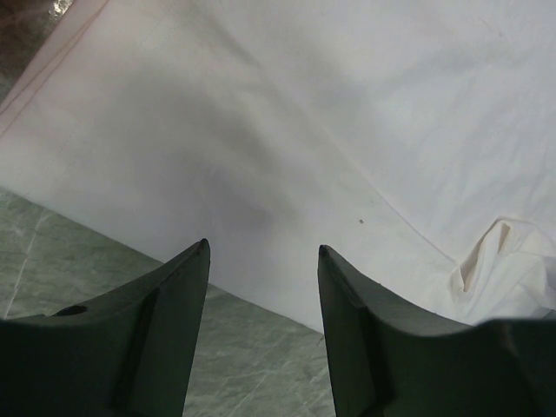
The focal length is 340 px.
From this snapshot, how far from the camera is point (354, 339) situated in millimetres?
81

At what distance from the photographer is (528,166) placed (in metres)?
0.343

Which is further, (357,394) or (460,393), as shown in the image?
(357,394)

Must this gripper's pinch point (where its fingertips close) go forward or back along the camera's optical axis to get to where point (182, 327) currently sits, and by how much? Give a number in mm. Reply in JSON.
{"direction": "back", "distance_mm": 41}

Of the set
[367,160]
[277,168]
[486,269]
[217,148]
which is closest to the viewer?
[217,148]

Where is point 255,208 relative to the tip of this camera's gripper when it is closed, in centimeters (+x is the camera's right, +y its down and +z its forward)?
(-0.7, -1.9, 6.4)

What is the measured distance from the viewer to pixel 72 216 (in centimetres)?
16.7

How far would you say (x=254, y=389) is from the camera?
0.274 meters

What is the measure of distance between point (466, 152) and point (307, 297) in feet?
0.602

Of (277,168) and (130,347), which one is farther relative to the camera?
(277,168)

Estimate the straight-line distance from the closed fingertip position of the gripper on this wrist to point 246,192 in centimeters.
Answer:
6.5

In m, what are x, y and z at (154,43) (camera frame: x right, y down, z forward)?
(-0.057, -0.078, 0.156)

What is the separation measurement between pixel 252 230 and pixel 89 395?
15.8cm

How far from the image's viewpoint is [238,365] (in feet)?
0.840

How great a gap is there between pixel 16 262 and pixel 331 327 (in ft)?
0.501

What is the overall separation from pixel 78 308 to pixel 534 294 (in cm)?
57.5

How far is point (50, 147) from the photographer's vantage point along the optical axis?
15.2 centimetres

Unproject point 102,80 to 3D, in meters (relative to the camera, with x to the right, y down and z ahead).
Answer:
(-0.078, -0.059, 0.152)

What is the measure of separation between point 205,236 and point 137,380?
5.15 inches

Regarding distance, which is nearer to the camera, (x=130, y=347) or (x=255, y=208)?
(x=130, y=347)

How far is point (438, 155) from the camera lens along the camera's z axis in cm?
27.5

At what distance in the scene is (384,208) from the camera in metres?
0.267

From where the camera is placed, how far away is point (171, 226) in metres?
0.192

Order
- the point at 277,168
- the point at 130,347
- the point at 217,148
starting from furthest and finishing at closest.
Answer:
the point at 277,168 > the point at 217,148 > the point at 130,347

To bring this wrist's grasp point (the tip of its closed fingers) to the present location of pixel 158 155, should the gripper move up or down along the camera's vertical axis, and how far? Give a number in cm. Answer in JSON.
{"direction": "up", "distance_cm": 4.6}

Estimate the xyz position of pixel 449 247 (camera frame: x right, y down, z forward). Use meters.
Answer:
(0.168, 0.035, 0.329)

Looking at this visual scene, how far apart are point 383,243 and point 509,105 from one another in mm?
167
